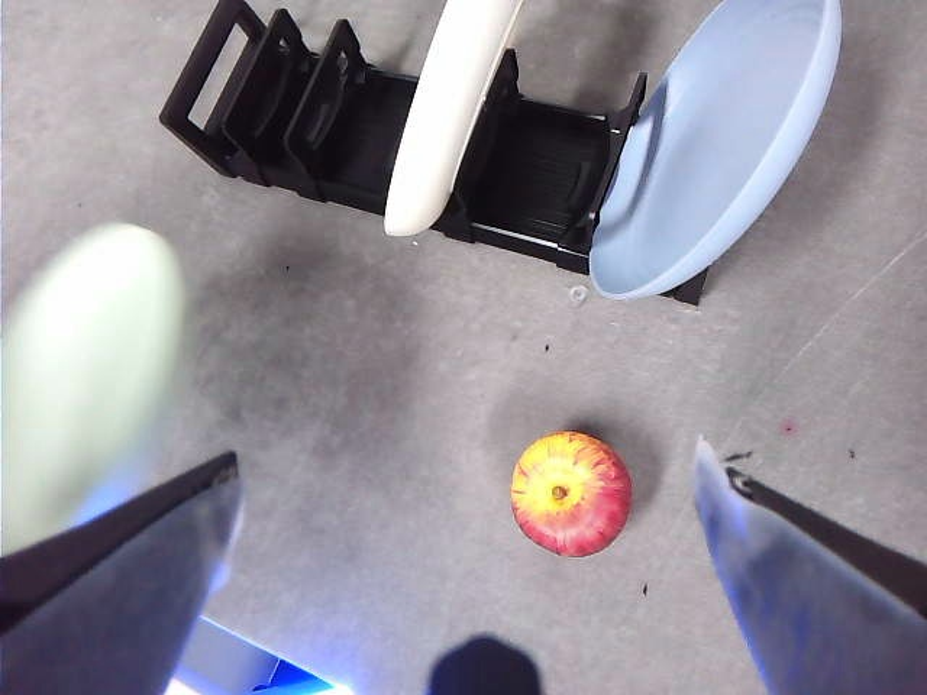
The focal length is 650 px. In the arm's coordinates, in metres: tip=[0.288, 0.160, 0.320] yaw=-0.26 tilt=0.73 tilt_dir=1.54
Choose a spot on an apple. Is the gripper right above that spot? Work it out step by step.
Apple: at (572, 494)
Going straight down, the gripper lands at: (565, 541)
Error right in the picture ~ 0.009 m
Error up in the picture ~ 0.022 m
Picture right, in the arm's axes = (cos(yaw), sin(yaw)) = (cos(-0.26), sin(-0.26)) = (0.966, -0.257)
Picture up, in the arm's axes = (-sin(yaw), cos(yaw)) = (0.257, 0.966)
Move = error right * picture right + error up * picture up = 0.009 * (0.966, -0.257) + 0.022 * (0.257, 0.966) = (0.014, 0.019) m
Goal = tip + move = (0.288, 0.160) + (0.014, 0.019) = (0.302, 0.179) m
Distance to move = sqrt(0.014**2 + 0.019**2) = 0.024 m
Lined up (within 0.02 m)? 0.024 >= 0.02, so no
